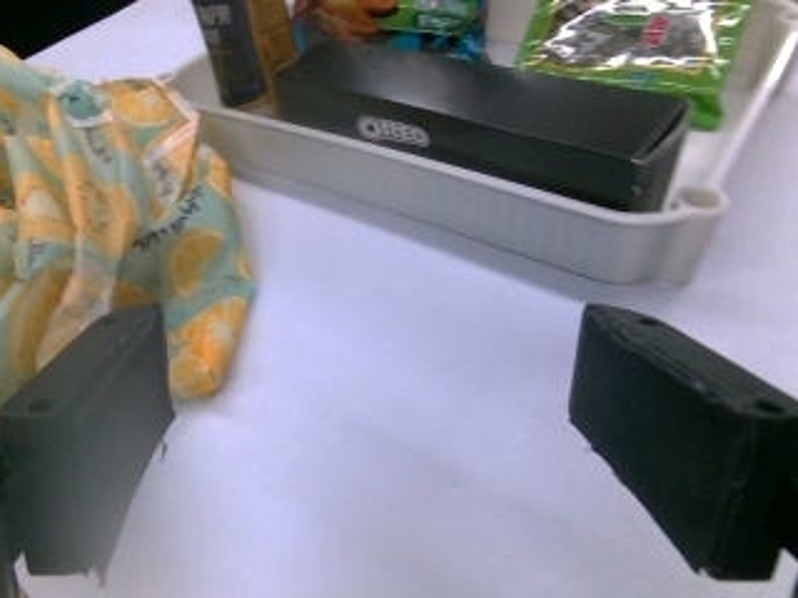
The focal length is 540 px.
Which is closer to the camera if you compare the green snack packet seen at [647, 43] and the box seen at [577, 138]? The box
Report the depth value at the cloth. Roughly 217 mm
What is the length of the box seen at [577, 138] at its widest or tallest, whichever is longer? Roughly 186 mm
